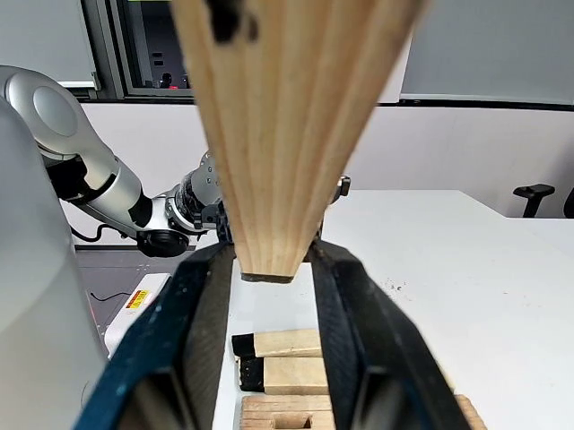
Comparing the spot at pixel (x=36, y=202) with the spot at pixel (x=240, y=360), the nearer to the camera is the spot at pixel (x=36, y=202).
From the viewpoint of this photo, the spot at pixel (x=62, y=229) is 0.212 metres away.
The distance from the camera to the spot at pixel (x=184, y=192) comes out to 0.354 metres.
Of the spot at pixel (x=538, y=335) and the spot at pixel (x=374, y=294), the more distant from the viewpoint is the spot at pixel (x=538, y=335).
